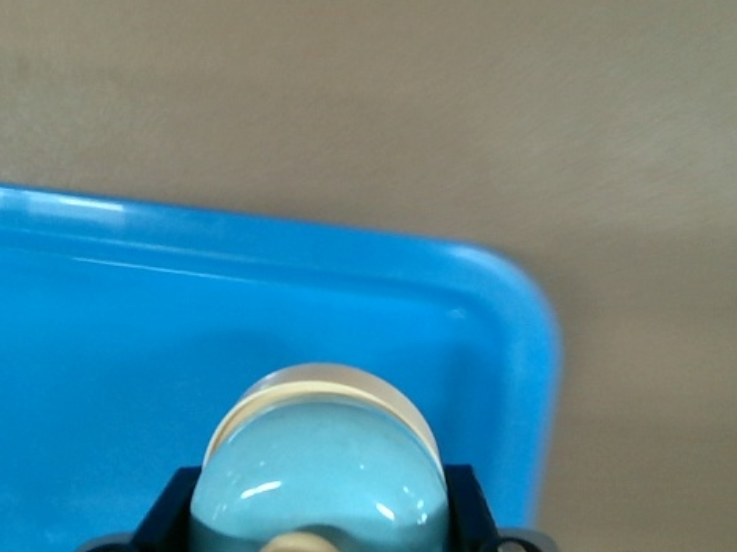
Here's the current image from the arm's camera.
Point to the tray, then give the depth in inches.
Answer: (48, 364), 8.6 inches
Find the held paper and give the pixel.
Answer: I can't see the held paper here.
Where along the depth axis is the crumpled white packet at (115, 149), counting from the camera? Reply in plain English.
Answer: I can't find the crumpled white packet in this picture.
